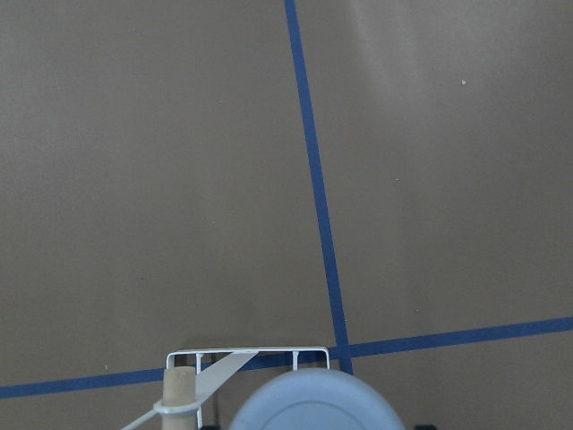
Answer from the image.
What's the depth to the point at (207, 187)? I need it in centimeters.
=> 37.8 centimeters
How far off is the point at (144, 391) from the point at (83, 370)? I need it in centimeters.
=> 5.9 centimeters
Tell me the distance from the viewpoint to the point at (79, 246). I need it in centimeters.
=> 38.1 centimeters
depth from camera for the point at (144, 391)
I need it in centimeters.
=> 35.2 centimeters
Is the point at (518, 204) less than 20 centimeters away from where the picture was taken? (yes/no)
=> no
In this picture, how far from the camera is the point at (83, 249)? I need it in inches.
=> 15.0 inches
